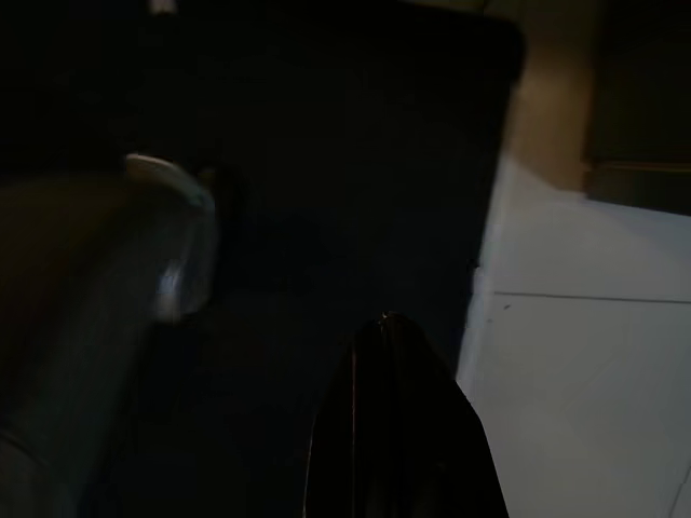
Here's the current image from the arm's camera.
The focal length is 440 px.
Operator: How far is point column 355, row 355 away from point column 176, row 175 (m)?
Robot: 0.213 m
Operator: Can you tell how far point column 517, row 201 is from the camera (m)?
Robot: 0.659 m
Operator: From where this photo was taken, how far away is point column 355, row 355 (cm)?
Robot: 8.4 cm
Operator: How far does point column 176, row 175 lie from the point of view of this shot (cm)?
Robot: 25.9 cm
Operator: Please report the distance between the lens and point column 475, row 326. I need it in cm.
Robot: 69.7 cm
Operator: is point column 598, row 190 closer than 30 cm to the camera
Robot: No
